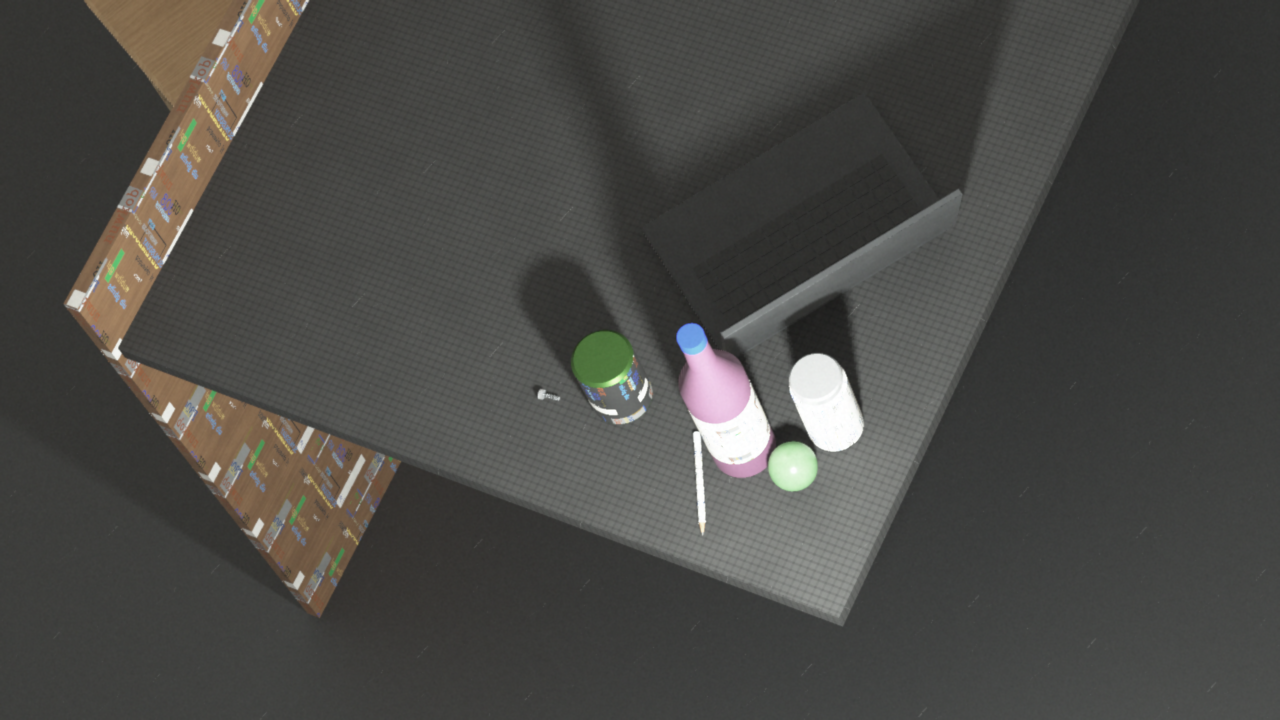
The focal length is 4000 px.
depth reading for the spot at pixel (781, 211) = 4.7 m
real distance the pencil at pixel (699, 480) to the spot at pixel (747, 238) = 0.3 m
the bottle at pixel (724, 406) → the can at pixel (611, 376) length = 0.2 m
